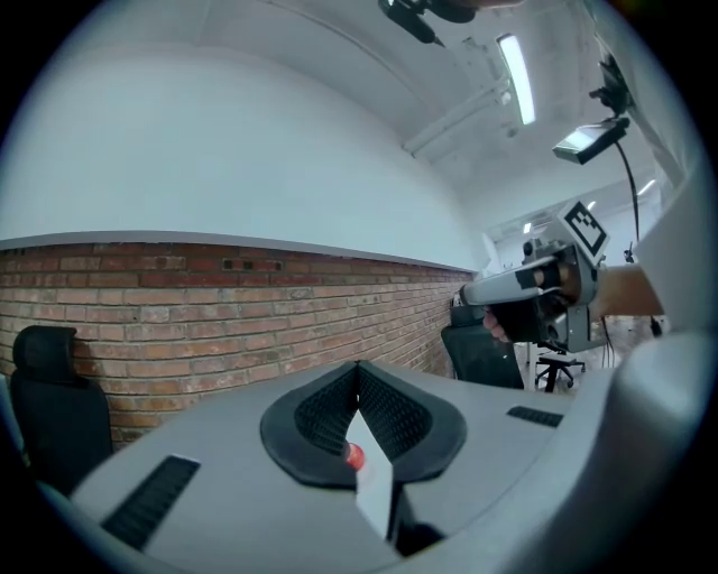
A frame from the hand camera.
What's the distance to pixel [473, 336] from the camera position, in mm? 975 mm
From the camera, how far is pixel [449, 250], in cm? 157.4 cm
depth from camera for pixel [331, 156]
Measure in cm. 76.9 cm
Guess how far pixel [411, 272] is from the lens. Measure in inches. 48.9 in
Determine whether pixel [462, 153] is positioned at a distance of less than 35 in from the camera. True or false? false
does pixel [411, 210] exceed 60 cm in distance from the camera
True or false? true
